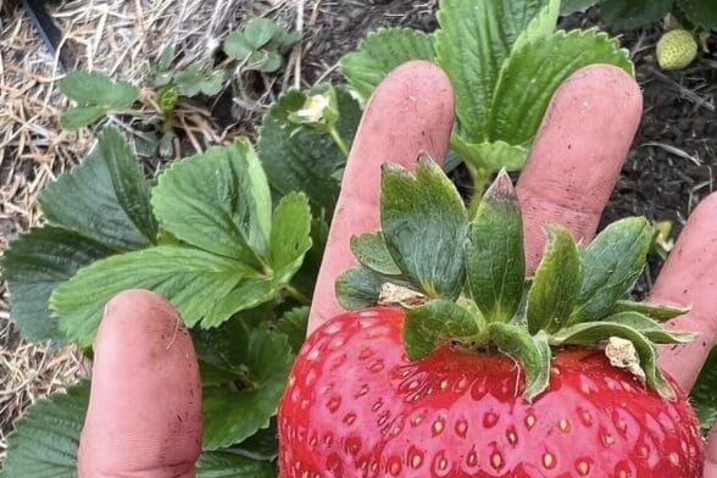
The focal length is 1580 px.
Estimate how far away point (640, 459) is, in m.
0.291
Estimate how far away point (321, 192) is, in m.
0.453
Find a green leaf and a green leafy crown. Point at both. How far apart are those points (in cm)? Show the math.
Green leaf: at (162, 277), depth ≈ 40.7 cm
Green leafy crown: at (496, 282), depth ≈ 28.8 cm
Offset in the image plane ≈ 8.5 cm
Depth offset = 40.7 - 28.8 = 11.9 cm
Straight-line distance = √(offset in the image plane² + depth offset²) = √(8.5² + 11.9²) = 14.6 cm
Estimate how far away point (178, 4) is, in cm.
53.0
